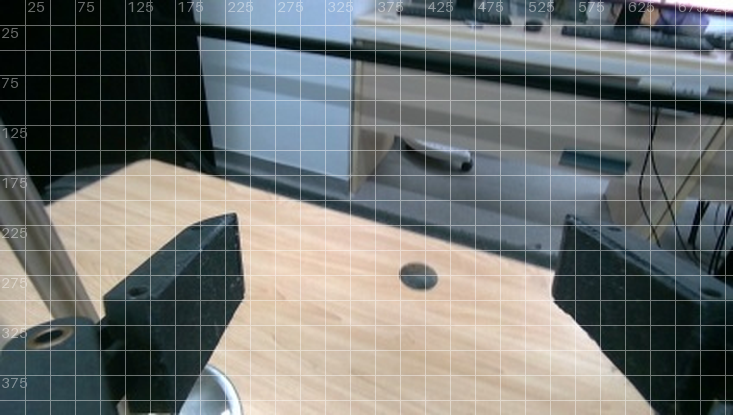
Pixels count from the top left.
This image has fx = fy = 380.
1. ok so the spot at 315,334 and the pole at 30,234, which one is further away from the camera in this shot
The spot at 315,334
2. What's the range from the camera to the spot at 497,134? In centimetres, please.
139.1 cm
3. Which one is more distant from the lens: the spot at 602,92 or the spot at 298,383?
The spot at 602,92
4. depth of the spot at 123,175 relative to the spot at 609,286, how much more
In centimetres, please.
56.5 cm
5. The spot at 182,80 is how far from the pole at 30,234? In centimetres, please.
153.1 cm
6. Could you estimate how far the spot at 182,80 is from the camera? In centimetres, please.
149.8 cm
